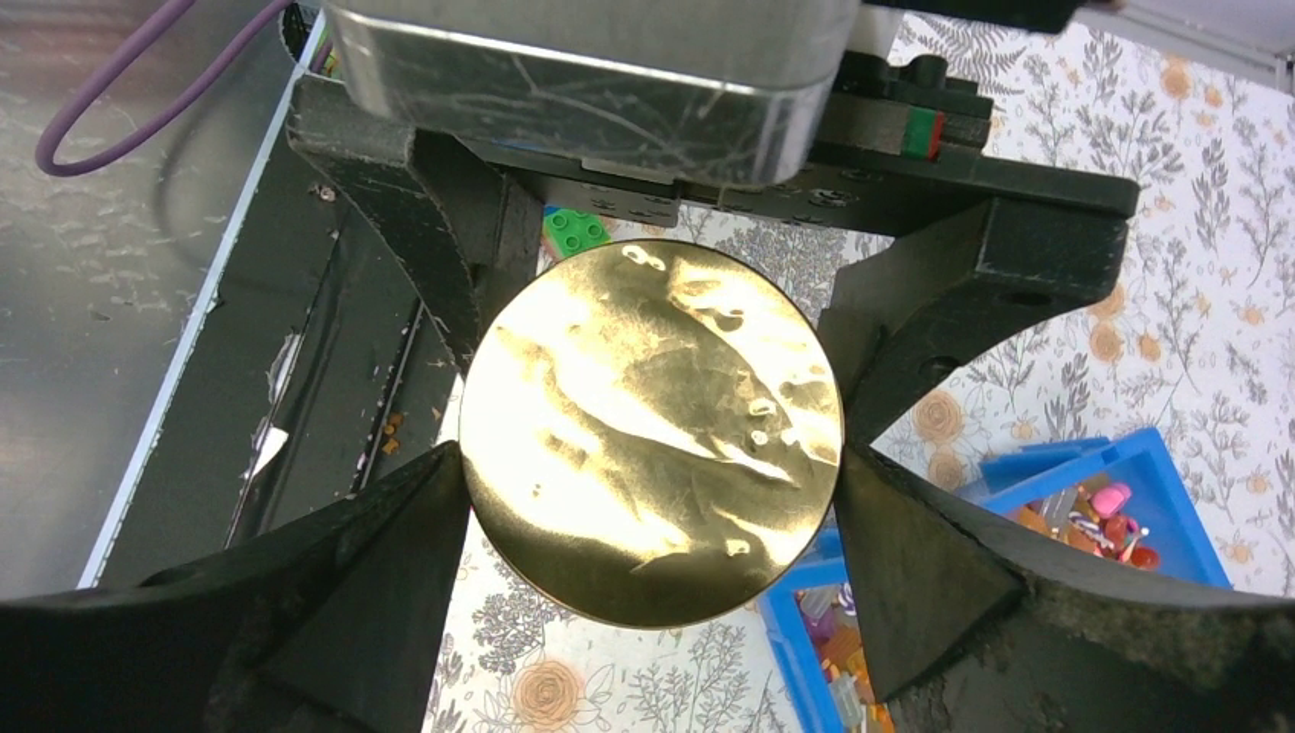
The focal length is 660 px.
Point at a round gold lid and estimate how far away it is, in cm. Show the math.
Position in the image: (649, 420)
Edges: (515, 568), (786, 297)
Size in pixels = sqrt((786 - 515)^2 + (568 - 297)^2) = 383 px
Actual size: about 7.9 cm
Distance = focal length * actual size / size in pixels = 660 * 7.9 / 383 = 13.6 cm
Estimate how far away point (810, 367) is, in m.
0.136
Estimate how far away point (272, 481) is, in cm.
40.4
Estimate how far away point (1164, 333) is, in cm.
52.3
